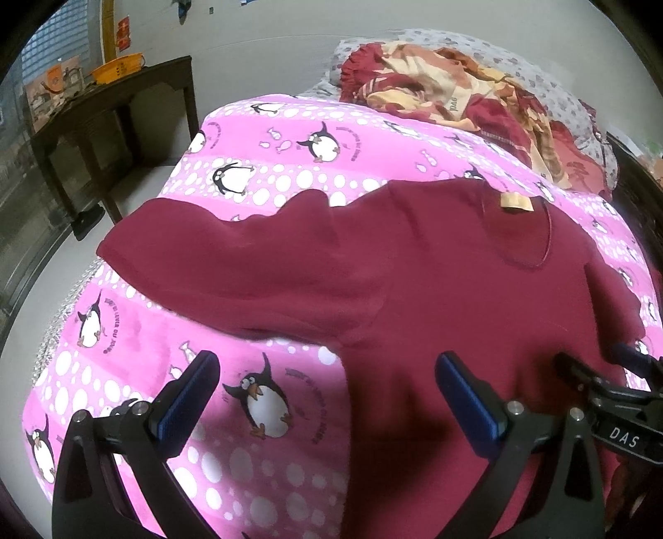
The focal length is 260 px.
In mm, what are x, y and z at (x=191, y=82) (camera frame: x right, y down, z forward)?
(-851, -1218, 1065)

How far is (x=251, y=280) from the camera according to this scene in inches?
7.11

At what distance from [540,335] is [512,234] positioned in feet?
0.383

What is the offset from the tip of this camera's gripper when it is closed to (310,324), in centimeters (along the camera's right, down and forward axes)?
(-1.2, -0.3, 4.4)

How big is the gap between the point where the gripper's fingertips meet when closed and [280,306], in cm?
5.9

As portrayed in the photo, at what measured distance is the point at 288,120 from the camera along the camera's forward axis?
28.3 centimetres

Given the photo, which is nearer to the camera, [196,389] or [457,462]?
[196,389]

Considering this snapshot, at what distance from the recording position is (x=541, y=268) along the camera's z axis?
211mm

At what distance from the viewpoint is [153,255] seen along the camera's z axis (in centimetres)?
19.9

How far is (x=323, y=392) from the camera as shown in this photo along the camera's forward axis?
163mm

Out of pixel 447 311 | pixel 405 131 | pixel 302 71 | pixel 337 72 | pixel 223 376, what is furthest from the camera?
pixel 302 71

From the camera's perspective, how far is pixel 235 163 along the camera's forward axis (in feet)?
0.913

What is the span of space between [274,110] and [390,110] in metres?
0.204

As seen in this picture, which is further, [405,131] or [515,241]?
[405,131]

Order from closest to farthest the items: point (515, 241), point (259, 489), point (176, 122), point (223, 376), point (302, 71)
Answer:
1. point (259, 489)
2. point (223, 376)
3. point (515, 241)
4. point (302, 71)
5. point (176, 122)

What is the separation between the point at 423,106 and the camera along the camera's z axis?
0.409 m

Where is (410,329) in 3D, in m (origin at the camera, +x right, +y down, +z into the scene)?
(0.061, 0.039, 0.181)

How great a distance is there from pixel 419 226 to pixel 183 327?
0.755 feet

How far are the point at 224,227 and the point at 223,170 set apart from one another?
0.390 ft

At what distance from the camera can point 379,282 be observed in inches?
7.98

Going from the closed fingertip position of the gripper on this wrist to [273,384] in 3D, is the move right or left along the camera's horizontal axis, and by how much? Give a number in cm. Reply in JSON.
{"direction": "left", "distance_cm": 3.8}

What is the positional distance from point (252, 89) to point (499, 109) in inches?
47.87

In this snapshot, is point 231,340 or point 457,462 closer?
point 457,462

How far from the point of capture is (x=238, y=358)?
173 millimetres

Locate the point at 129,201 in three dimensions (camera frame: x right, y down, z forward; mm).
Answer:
(-1280, -492, 1219)

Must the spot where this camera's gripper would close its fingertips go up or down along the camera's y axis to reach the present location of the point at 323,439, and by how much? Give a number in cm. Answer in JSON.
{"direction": "down", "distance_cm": 7.1}

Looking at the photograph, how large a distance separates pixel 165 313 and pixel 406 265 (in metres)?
0.213
